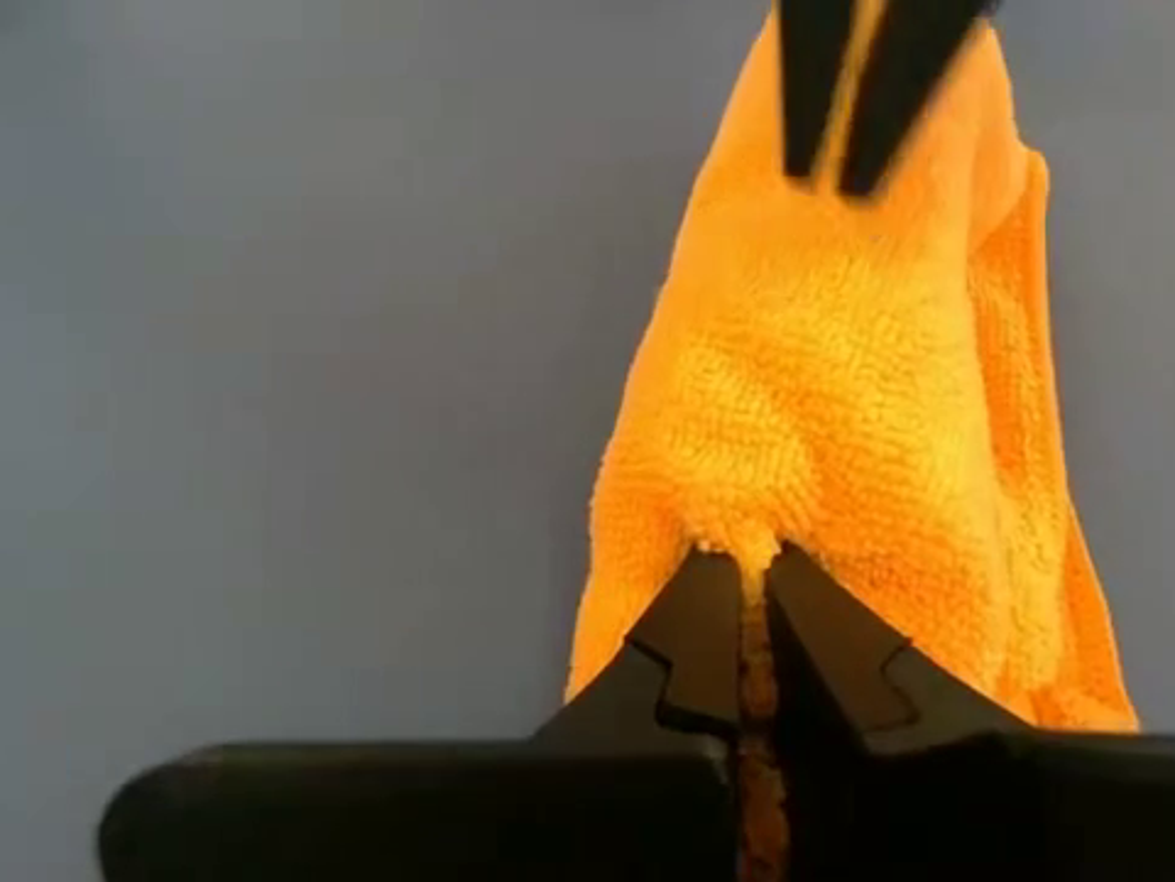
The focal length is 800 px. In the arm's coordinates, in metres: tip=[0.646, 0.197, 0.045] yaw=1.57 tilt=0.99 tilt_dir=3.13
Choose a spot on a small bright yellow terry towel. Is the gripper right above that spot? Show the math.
Small bright yellow terry towel: pixel (835, 427)
Where the gripper would land: (739, 580)
Error right in the image: about 0.012 m
Error up in the image: about 0.014 m
Image right, in the arm's axes = (cos(yaw), sin(yaw)) = (cos(1.57), sin(1.57)) = (0.001, 1.000)
Image up, in the arm's axes = (-sin(yaw), cos(yaw)) = (-1.000, 0.001)
Move = error right * image right + error up * image up = 0.012 * (0.001, 1.000) + 0.014 * (-1.000, 0.001) = (-0.014, 0.012) m
Target = tip + move = (0.646, 0.197) + (-0.014, 0.012) = (0.632, 0.209) m
Length of the move = sqrt((-0.014)^2 + 0.012^2) = 0.018 m
Lined up (within 0.02 m)? 0.018 < 0.02, so yes
